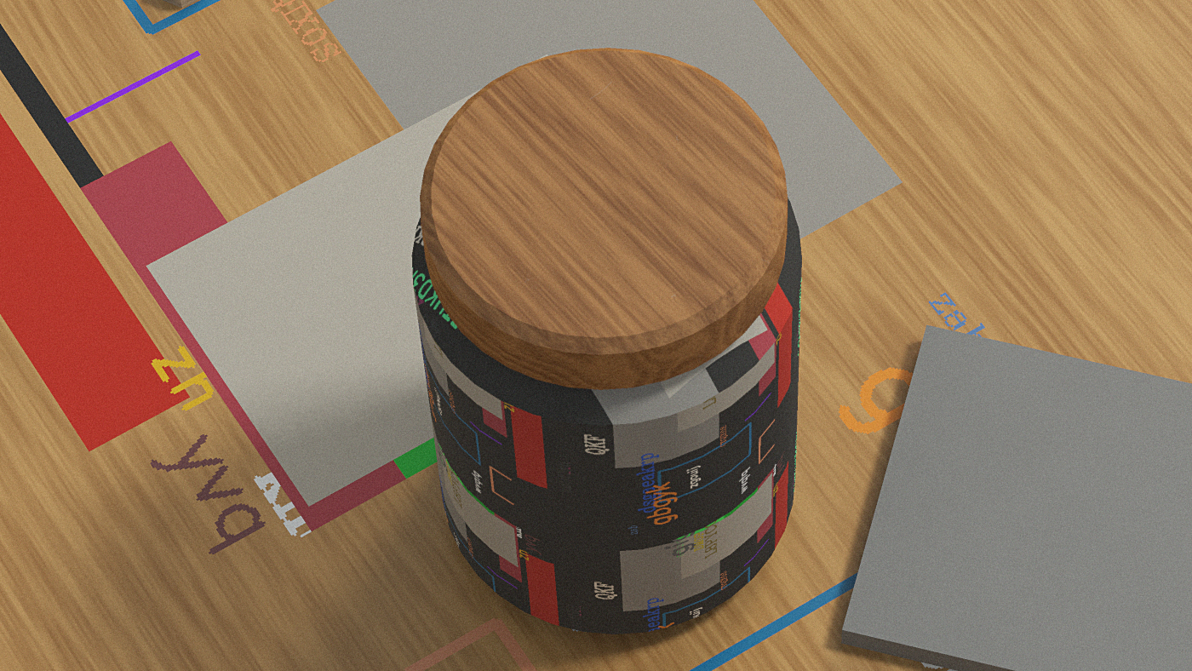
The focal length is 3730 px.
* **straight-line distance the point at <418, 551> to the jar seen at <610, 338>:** 110 millimeters.
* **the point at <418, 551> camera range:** 693 millimeters.
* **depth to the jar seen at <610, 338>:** 597 millimeters.
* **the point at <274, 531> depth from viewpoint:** 696 millimeters.
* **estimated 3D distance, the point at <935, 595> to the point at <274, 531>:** 123 millimeters.
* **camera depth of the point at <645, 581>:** 659 millimeters.
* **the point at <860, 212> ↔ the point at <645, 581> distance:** 106 millimeters.
